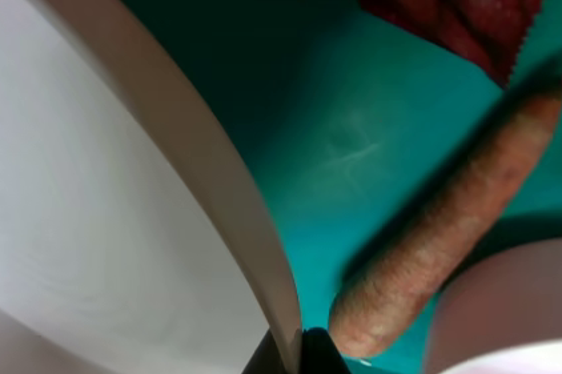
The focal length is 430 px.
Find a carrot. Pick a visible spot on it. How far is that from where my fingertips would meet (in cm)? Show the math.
Where the fingertips would meet: at (293, 346), depth ≈ 9.5 cm
Carrot: at (378, 305), depth ≈ 15.3 cm
Ahead = object depth - fingertip depth = 15.3 - 9.5 = 5.8 cm
Right of the fingertips ≈ 3.0 cm
Down from the fingertips ≈ 0.6 cm
Distance = √(ahead² + right² + down²) = √(5.8² + 3.0² + 0.6²) = 6.6 cm
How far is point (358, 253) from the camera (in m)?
0.173
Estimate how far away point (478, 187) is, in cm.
12.3
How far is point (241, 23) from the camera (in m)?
0.121
